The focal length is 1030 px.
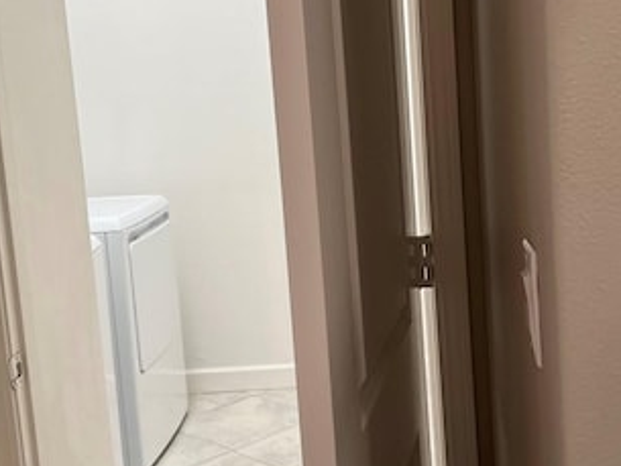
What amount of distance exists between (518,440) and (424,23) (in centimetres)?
62

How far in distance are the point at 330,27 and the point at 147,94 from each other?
352 centimetres

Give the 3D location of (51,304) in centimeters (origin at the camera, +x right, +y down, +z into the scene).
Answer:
(-57, 16, 230)

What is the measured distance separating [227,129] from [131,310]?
1.12 m

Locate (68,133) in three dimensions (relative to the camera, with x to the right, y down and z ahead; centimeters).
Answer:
(-58, -24, 249)

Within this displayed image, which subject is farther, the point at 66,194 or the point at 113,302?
the point at 113,302

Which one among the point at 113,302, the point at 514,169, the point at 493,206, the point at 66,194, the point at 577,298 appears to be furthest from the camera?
the point at 113,302

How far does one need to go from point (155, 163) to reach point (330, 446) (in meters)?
3.70

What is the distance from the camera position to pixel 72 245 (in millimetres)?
2493

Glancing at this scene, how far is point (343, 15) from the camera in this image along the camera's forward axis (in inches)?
44.3

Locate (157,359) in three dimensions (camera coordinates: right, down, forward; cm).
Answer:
(-57, 47, 392)

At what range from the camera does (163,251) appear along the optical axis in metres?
4.06

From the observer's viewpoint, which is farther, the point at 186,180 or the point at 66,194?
the point at 186,180

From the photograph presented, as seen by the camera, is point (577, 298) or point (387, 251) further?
point (387, 251)

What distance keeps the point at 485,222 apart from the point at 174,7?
309 cm

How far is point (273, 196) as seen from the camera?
4.49 m

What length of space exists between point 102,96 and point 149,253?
0.96m

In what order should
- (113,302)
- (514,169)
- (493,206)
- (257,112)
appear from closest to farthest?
(514,169)
(493,206)
(113,302)
(257,112)

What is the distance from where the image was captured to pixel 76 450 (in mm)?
2411

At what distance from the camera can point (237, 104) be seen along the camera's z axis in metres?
4.43

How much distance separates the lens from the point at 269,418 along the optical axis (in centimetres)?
430

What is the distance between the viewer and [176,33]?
441 cm

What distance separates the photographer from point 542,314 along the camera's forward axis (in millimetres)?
1020
